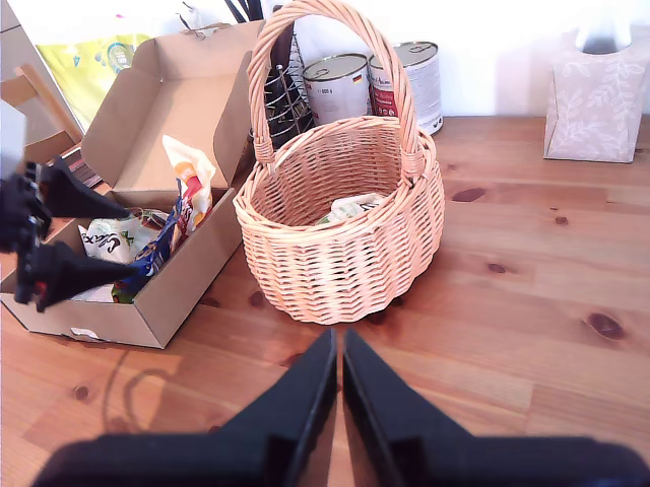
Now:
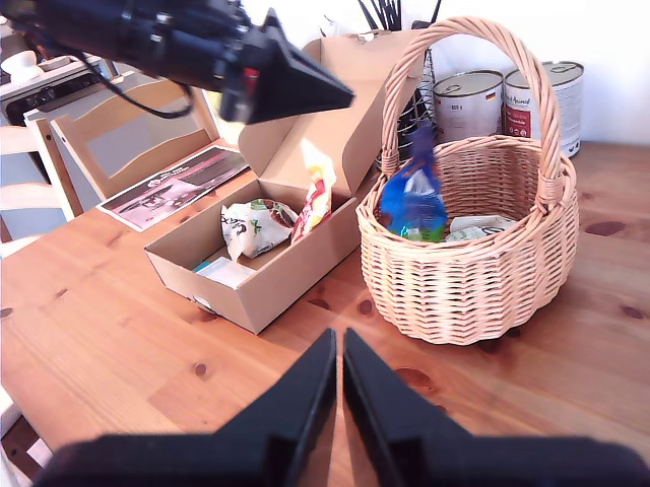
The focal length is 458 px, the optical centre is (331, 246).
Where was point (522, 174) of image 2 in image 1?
[391, 151]
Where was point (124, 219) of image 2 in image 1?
out of view
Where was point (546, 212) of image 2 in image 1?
[412, 185]
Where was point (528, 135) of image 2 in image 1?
[396, 114]
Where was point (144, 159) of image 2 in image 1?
out of view
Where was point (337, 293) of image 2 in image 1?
[228, 290]
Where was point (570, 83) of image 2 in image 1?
[427, 62]
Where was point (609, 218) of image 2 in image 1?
[472, 185]
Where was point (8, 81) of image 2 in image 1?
out of view
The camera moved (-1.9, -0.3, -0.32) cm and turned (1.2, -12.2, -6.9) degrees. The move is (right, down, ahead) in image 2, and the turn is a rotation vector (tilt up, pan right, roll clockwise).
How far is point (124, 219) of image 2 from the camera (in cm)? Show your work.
Match in image 1: out of view, so can't triangulate
Estimated depth: about 86.6 cm
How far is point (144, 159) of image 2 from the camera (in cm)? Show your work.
Match in image 1: out of view, so can't triangulate
Estimated depth: about 107.5 cm
